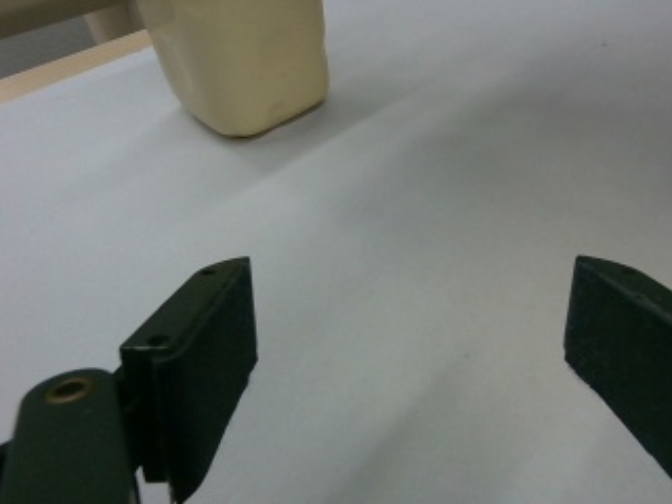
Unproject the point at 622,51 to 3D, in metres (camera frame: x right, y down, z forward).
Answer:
(0.219, -0.153, 0.328)

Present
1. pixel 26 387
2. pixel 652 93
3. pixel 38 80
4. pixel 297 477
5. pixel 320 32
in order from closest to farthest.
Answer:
pixel 297 477 → pixel 26 387 → pixel 320 32 → pixel 652 93 → pixel 38 80

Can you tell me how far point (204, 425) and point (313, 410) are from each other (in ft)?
0.314

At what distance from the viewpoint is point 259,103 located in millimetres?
265

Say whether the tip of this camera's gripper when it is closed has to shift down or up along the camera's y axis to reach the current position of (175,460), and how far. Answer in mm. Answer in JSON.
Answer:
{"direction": "down", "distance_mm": 24}

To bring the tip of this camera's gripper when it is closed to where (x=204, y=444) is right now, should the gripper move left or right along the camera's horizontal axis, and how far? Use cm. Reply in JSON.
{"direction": "left", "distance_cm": 4.0}

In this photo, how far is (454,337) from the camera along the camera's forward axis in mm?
179

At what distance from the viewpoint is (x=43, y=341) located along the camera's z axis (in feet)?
0.651

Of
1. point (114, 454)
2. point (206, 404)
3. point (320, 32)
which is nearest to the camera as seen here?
point (114, 454)

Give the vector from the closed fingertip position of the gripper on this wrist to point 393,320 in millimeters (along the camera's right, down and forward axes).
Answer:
(5, 21, 75)

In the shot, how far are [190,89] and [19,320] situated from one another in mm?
148

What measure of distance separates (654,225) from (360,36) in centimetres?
27.2

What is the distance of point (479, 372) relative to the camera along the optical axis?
168mm

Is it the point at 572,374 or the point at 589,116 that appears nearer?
the point at 572,374

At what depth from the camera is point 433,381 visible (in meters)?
0.168

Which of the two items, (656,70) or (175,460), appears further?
(656,70)

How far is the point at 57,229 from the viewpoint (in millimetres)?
246

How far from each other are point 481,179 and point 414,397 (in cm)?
13.1

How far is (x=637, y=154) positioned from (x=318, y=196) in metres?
0.183

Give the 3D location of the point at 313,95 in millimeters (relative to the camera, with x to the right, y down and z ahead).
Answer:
(-13, -98, 287)

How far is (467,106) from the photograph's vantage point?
29.3 cm

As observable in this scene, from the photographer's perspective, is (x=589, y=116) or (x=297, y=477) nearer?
(x=297, y=477)

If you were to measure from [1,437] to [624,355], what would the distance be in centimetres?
20.1

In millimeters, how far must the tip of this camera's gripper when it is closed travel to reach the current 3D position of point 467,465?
76

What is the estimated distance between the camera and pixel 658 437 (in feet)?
0.239

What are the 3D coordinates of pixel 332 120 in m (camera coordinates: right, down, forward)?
(-0.001, -0.084, 0.293)

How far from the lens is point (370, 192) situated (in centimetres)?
24.3
